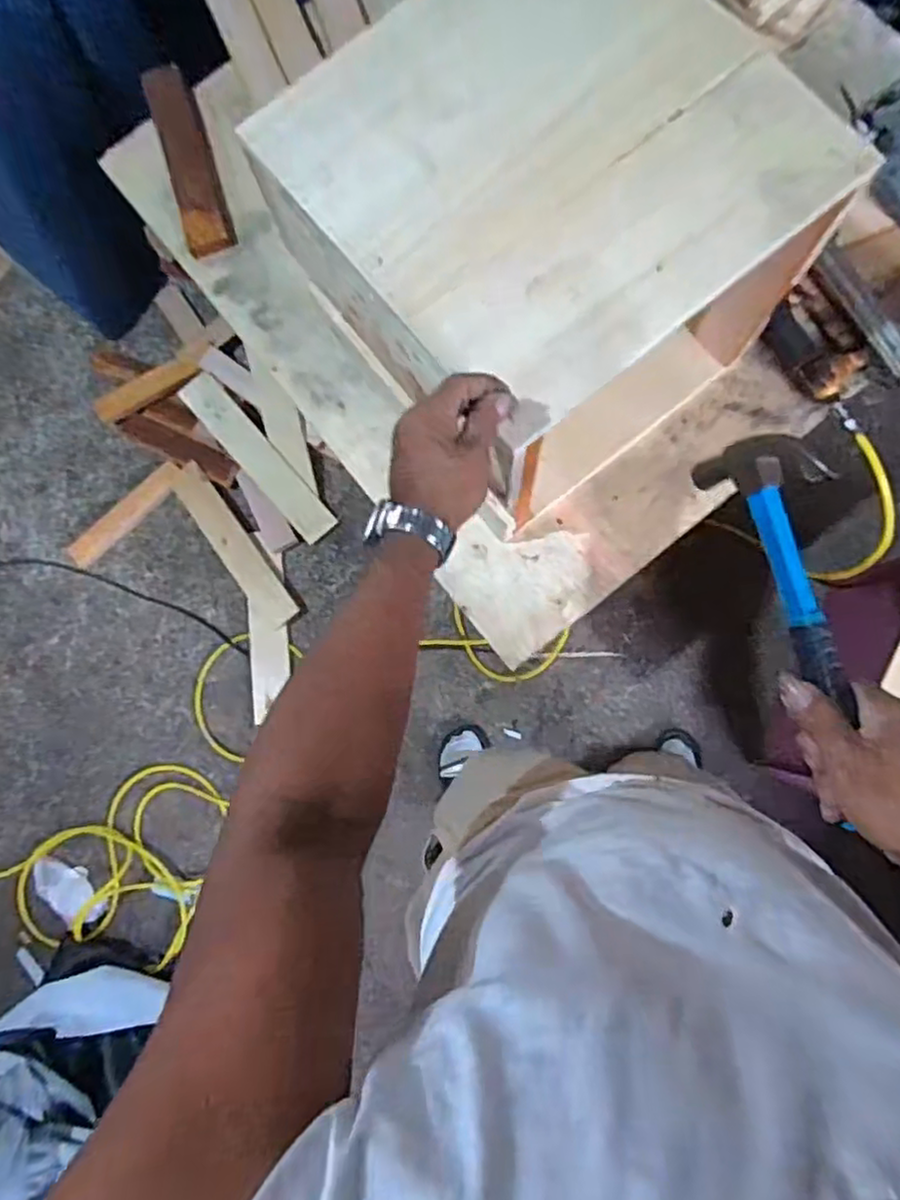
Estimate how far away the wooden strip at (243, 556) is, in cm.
141.3
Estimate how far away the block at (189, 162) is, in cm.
97.9
